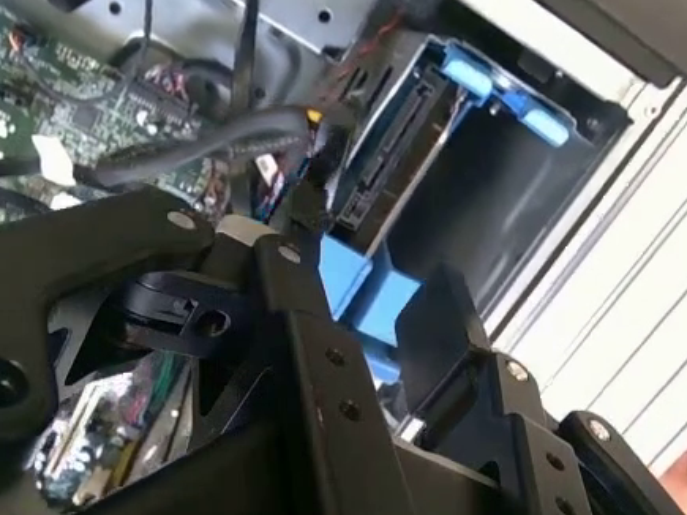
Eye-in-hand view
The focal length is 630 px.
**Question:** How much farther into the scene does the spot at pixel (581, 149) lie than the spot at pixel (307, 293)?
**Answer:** Approximately 0.109 meters.

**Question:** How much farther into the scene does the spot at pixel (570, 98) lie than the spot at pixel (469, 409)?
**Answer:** Approximately 0.086 meters.

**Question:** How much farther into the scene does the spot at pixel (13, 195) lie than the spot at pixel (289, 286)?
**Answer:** Approximately 0.100 meters.

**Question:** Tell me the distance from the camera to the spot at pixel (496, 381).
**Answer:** The camera is 0.113 meters from the spot at pixel (496, 381).

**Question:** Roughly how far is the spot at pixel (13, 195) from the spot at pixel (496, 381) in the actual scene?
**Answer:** Straight line: 0.170 meters.

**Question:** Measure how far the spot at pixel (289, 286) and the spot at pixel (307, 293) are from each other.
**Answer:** Roughly 0.003 meters.

